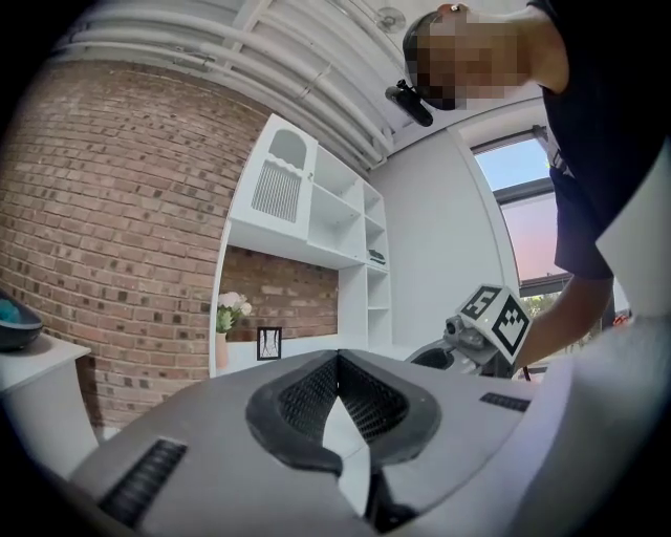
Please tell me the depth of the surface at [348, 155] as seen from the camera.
Roughly 63.5in.

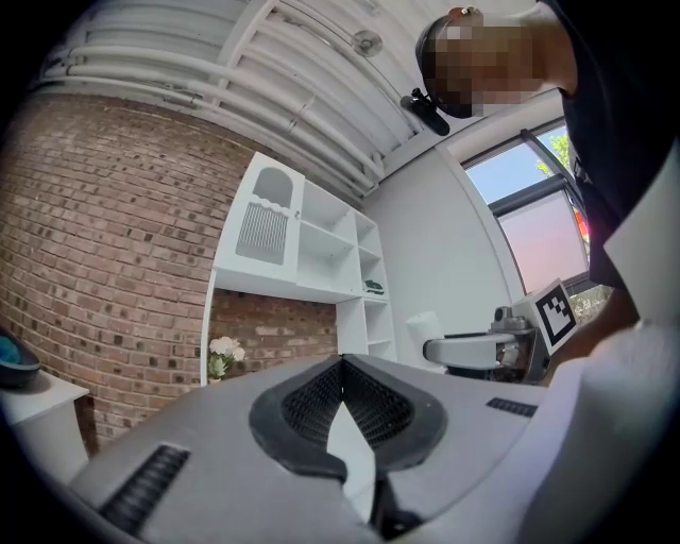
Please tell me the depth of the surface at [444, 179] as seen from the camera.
Roughly 49.7in.

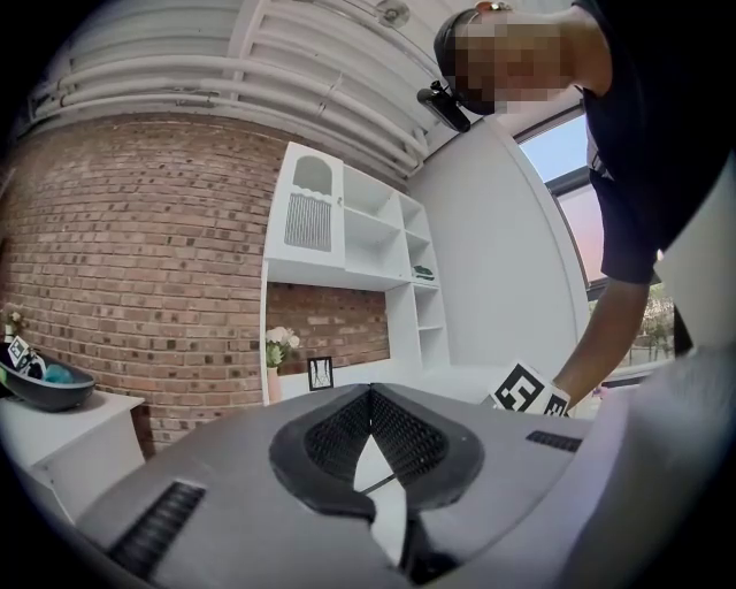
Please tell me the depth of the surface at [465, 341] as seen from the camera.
Roughly 48.9in.

